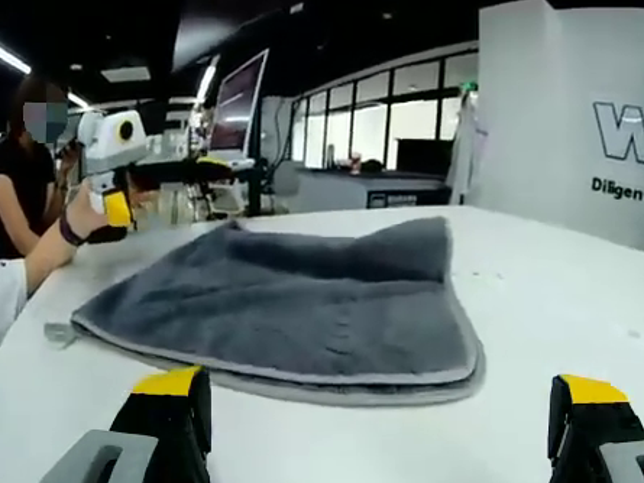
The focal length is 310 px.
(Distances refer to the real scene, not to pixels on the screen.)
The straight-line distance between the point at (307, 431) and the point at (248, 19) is 71.3cm.
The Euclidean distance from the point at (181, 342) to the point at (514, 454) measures 24.0cm.
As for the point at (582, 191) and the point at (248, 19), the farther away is the point at (582, 191).
